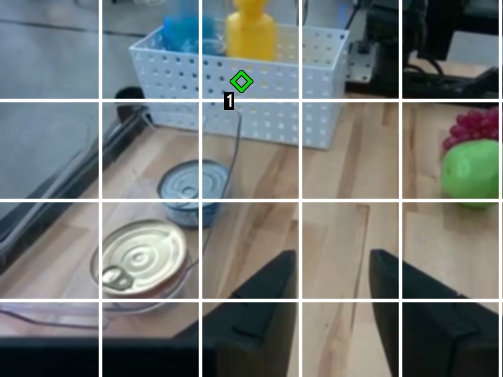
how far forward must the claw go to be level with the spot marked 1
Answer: Around 0.400 m
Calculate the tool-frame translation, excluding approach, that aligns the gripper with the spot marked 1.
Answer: Left 0.094 m, up 0.043 m
